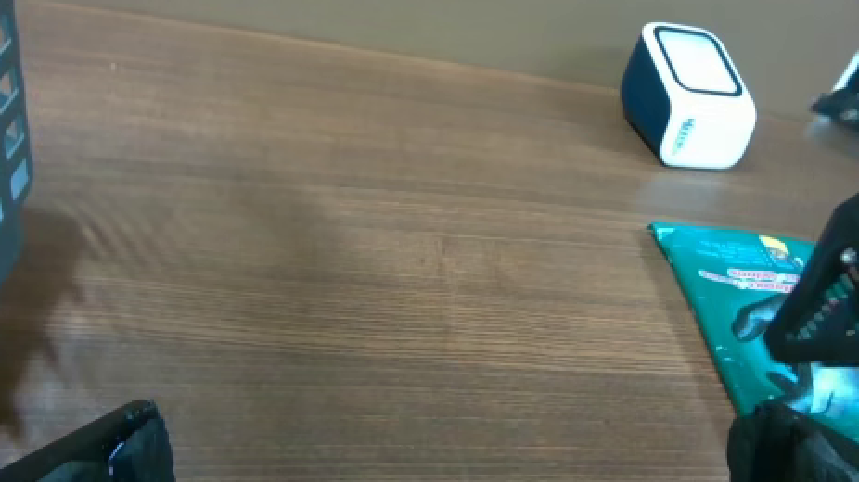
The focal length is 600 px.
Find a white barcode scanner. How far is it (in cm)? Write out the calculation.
Position in the image: (687, 99)
Edges: (622, 95), (748, 95)
Span in the image = 748 - 622 = 126 px
Physical span ≈ 11.1 cm
Distance = focal length · physical span / span in the image = 600 · 11.1 / 126 = 52.9 cm
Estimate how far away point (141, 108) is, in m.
0.435
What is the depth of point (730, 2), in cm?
60.6
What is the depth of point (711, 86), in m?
0.523
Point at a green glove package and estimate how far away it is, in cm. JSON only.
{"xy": [737, 266], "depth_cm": 41.6}
